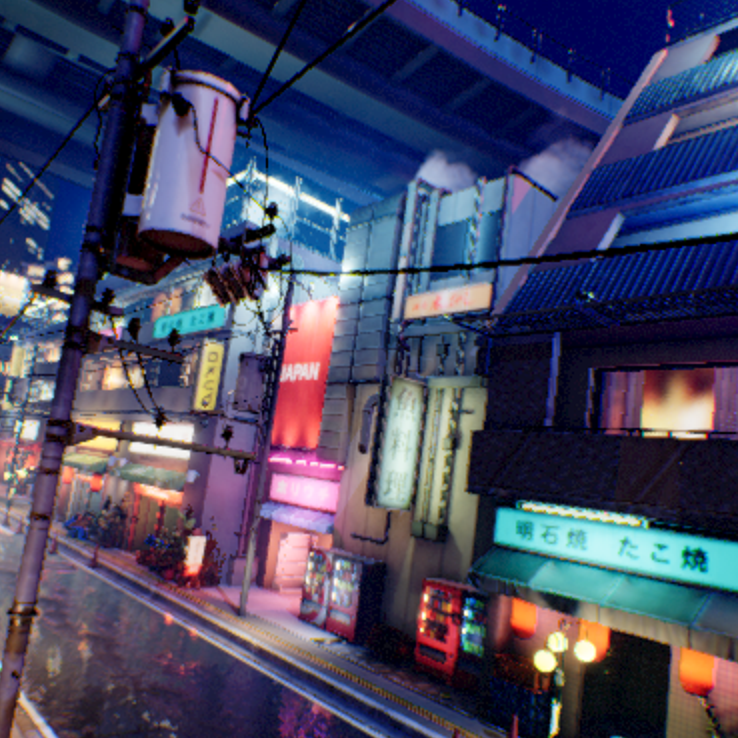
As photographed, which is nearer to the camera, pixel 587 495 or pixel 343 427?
pixel 587 495

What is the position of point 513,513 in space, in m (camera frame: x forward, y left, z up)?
(12.84, -2.74, -2.85)

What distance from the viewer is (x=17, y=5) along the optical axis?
91.6 feet

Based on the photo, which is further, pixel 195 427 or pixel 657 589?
pixel 195 427

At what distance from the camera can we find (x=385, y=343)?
18.9 m

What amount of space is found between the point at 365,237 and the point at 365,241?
0.45 feet

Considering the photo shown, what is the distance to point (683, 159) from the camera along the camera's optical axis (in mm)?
14019

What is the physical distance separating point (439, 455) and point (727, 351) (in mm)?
7386

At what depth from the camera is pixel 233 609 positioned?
1777 cm

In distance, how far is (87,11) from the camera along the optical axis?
29.5 meters

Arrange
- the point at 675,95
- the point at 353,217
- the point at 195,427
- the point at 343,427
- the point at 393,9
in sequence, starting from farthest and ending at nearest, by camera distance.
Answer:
the point at 393,9 → the point at 195,427 → the point at 353,217 → the point at 343,427 → the point at 675,95

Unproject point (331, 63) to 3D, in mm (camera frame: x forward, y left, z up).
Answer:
(31527, 2020, 14652)

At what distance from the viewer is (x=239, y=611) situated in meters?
17.1

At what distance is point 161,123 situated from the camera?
6.22 m

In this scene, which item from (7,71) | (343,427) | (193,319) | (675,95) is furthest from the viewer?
(7,71)

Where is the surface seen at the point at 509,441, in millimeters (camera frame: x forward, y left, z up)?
(12084, -2492, -1353)

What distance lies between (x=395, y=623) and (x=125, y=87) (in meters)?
14.3

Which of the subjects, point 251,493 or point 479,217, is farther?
point 251,493

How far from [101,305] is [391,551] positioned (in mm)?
12660

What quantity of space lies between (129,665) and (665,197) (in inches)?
554

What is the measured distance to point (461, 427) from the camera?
16.6 metres

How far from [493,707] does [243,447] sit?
501 inches

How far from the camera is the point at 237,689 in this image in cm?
1194
